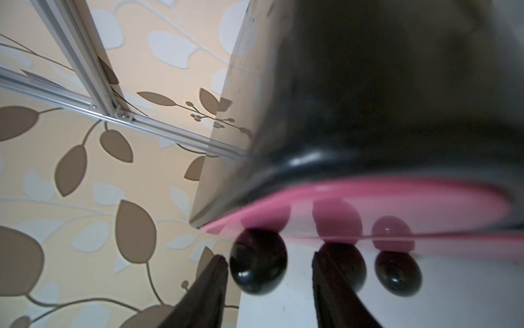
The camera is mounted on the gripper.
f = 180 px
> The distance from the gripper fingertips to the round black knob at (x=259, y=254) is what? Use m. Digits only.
0.013
